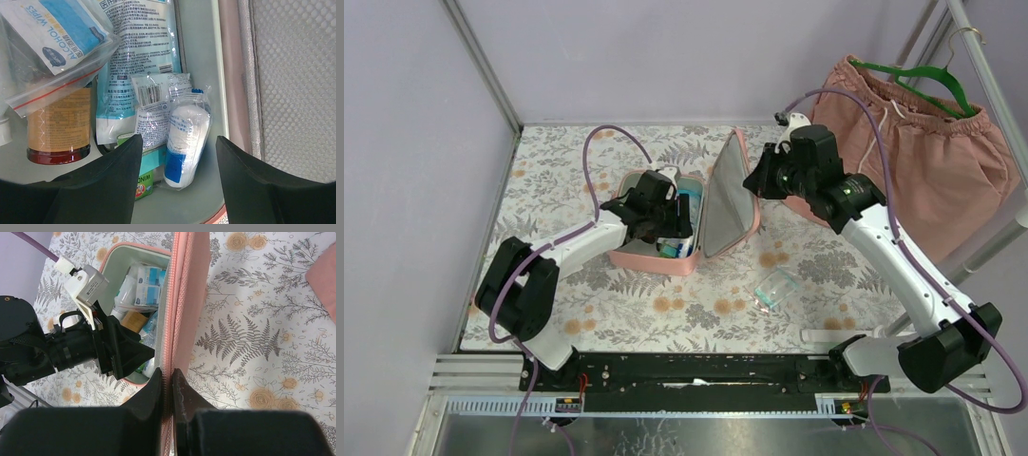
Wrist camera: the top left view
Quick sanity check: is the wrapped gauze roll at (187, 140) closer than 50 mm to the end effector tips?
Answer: yes
